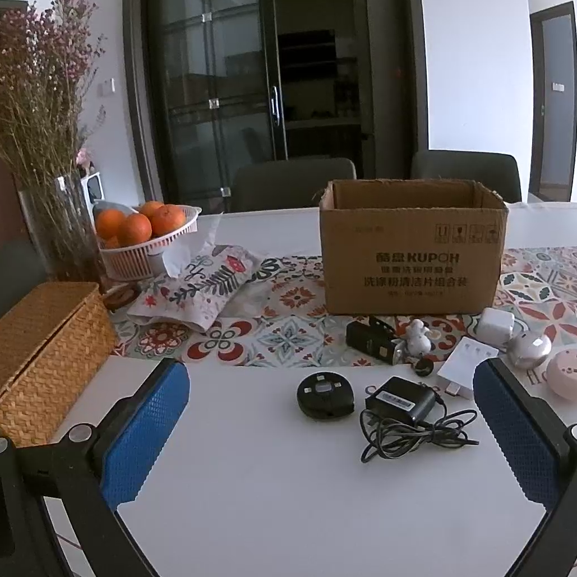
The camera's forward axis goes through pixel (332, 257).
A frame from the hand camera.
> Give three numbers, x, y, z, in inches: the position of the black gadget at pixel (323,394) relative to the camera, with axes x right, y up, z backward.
(-0.3, -4.9, -12.2)
